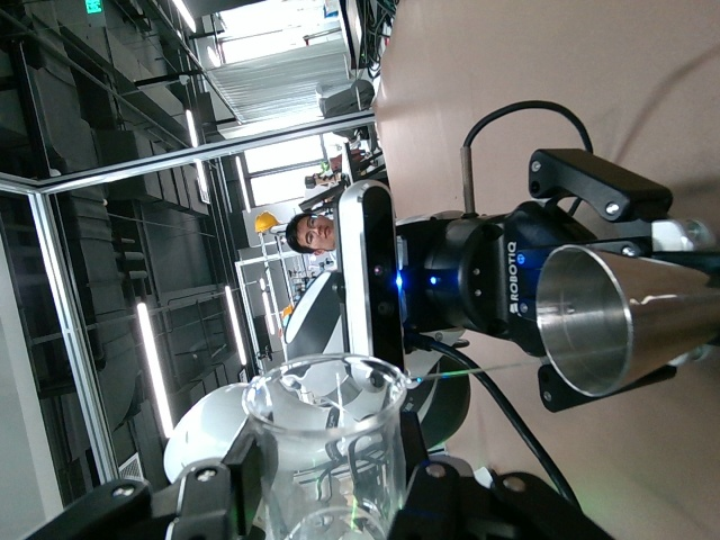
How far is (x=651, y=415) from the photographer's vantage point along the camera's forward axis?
1.143 feet

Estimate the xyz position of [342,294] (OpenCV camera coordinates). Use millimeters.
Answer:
(-13, 14, 281)

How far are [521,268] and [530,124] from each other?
0.259m

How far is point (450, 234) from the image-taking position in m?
0.290

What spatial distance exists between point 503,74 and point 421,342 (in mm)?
345

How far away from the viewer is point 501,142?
1.723ft

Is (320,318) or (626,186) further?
(320,318)

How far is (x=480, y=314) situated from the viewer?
0.877 feet

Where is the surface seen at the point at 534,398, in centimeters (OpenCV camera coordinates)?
(23.4, 17.3, 58.9)

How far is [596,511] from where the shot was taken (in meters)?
0.478

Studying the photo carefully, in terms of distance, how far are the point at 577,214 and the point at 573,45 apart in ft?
0.445

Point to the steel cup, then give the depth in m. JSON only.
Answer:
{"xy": [613, 321], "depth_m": 0.149}

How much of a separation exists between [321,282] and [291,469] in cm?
26.9

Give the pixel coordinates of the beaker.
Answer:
[326,444]

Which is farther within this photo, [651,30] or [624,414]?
[624,414]

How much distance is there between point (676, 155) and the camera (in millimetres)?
269

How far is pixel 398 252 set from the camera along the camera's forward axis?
30.2 cm

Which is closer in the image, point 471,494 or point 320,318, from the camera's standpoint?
point 471,494

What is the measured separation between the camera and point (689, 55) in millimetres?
247
